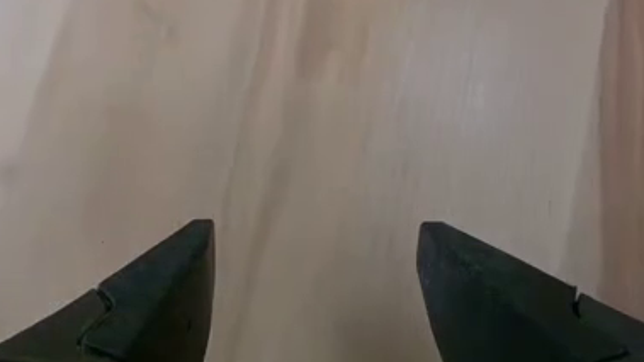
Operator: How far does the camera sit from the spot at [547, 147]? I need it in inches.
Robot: 5.2
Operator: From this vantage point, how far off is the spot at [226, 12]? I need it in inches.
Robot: 5.5
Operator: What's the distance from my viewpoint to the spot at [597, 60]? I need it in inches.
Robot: 5.3
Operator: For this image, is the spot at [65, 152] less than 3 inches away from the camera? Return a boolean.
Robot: false
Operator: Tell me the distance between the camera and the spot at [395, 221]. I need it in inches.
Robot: 5.1
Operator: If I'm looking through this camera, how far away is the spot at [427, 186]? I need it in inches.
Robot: 5.2
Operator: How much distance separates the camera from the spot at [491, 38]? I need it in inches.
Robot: 5.4
